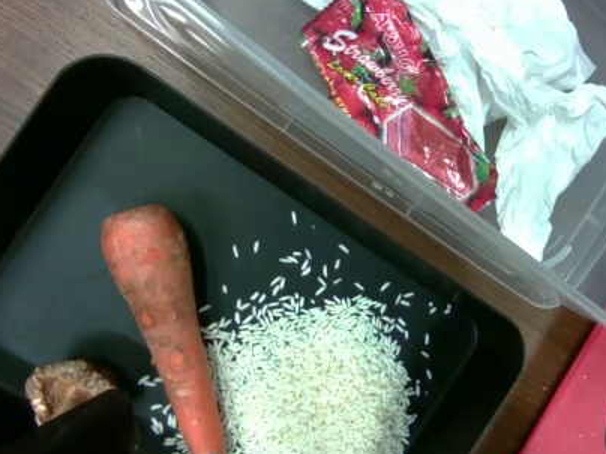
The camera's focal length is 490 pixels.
Right now, the shiny red wrapper at x=396, y=98 is 20.0 cm from the gripper tips.
